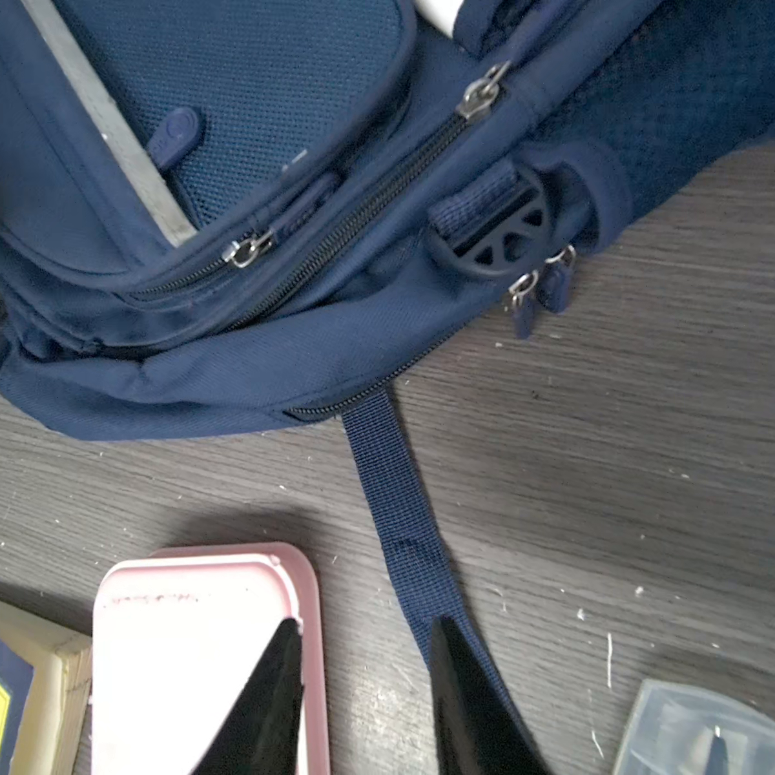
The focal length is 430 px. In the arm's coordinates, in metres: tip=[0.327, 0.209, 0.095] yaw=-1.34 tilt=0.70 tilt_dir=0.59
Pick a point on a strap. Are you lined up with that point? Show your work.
Strap: pixel (415, 553)
Spot straight below the gripper: (437, 567)
Gap right in the picture ≈ -0.009 m
Gap up in the picture ≈ 0.005 m
Picture right, in the arm's axes = (cos(yaw), sin(yaw)) = (cos(-1.34), sin(-1.34)) = (0.229, -0.973)
Picture up, in the arm's axes = (-sin(yaw), cos(yaw)) = (0.973, 0.229)
Move = gap right * picture right + gap up * picture up = -0.009 * (0.229, -0.973) + 0.005 * (0.973, 0.229) = (0.003, 0.010) m
Goal = tip + move = (0.327, 0.209) + (0.003, 0.010) = (0.330, 0.219) m
Length of the move = sqrt(0.003^2 + 0.010^2) = 0.010 m
Lined up (within 0.02 m)? 0.010 < 0.02, so yes
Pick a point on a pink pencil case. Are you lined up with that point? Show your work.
Pink pencil case: pixel (191, 609)
Spot straight below the gripper: (437, 567)
Gap right in the picture ≈ -0.087 m
Gap up in the picture ≈ -0.013 m
Picture right, in the arm's axes = (cos(yaw), sin(yaw)) = (cos(-1.34), sin(-1.34)) = (0.229, -0.973)
Picture up, in the arm's axes = (-sin(yaw), cos(yaw)) = (0.973, 0.229)
Move = gap right * picture right + gap up * picture up = -0.087 * (0.229, -0.973) + (-0.013) * (0.973, 0.229) = (-0.033, 0.082) m
Goal = tip + move = (0.327, 0.209) + (-0.033, 0.082) = (0.294, 0.291) m
Length of the move = sqrt((-0.033)^2 + 0.082^2) = 0.088 m
Lined up (within 0.02 m)? 0.088 >= 0.02, so no
